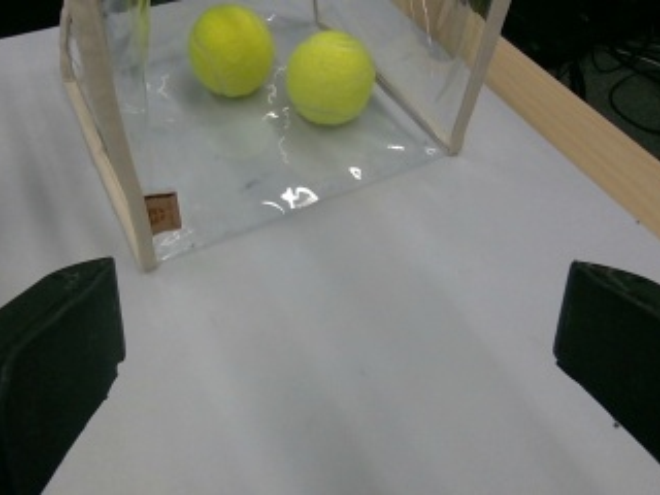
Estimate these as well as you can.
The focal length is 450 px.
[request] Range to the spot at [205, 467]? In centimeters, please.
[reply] about 22 cm
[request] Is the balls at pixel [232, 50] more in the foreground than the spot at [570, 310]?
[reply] no
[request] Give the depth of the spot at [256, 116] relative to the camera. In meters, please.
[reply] about 0.36 m
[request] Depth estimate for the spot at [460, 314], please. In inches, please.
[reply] about 11 in
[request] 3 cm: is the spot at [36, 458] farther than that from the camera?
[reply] yes
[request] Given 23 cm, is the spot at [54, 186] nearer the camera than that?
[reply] no
